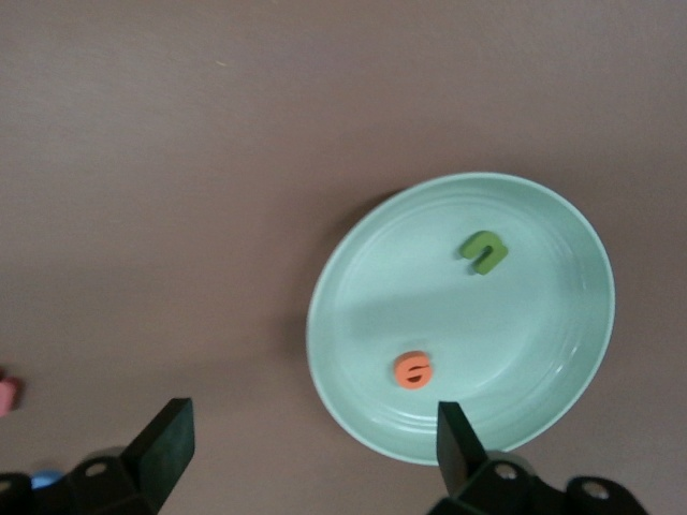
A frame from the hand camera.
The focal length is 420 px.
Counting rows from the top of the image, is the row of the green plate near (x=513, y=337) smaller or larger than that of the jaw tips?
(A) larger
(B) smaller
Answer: B
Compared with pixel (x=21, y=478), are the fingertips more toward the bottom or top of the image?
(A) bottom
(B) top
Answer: B
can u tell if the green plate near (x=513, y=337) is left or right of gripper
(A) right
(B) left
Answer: A
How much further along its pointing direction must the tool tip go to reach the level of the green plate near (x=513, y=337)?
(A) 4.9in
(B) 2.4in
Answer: A
